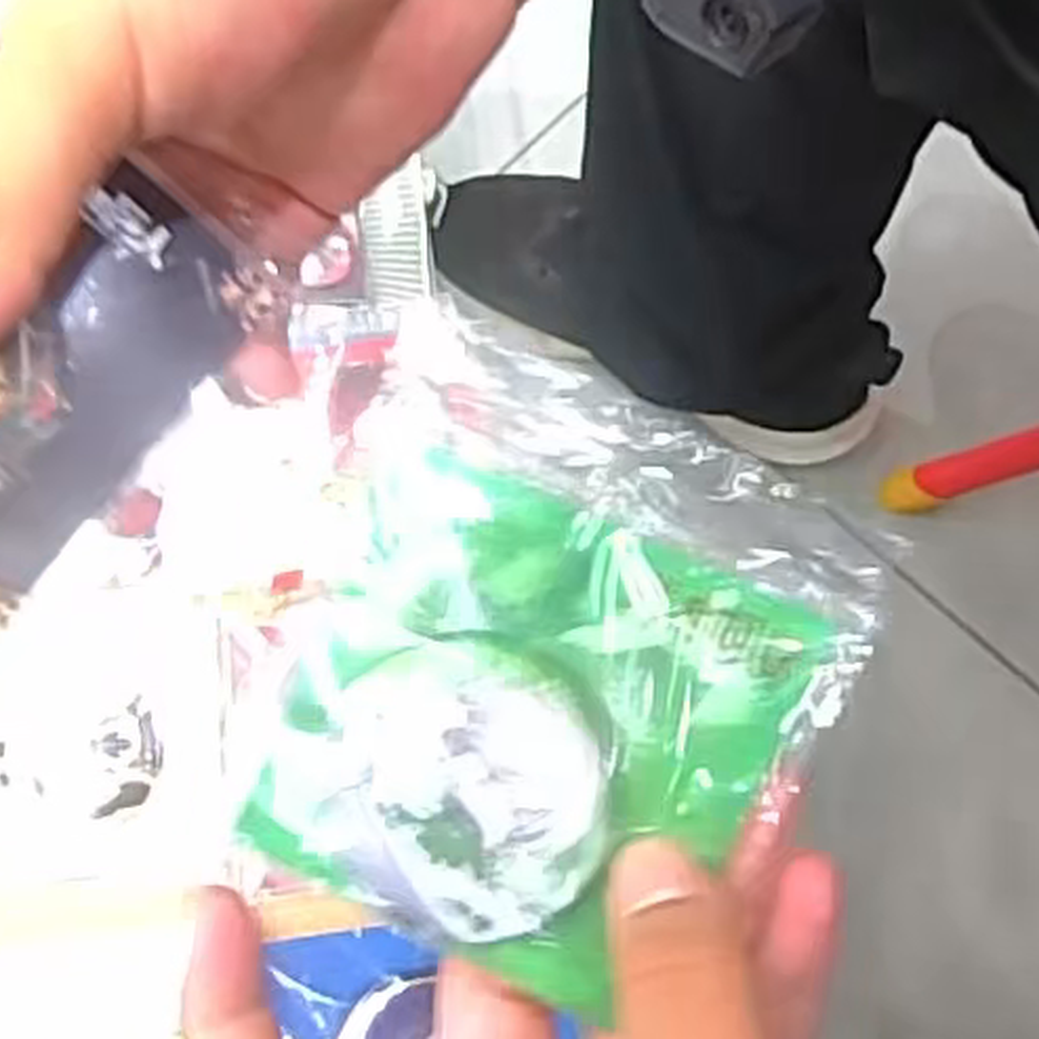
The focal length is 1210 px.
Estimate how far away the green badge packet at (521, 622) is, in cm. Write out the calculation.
Edge pixels: (678, 418), (419, 941)
Real size ≈ 11.1 cm
Size in pixels = sqrt((678 - 419)^2 + (941 - 418)^2) = 584 px
Depth = focal length * real size / size in pixels = 1210 * 11.1 / 584 = 23.0 cm
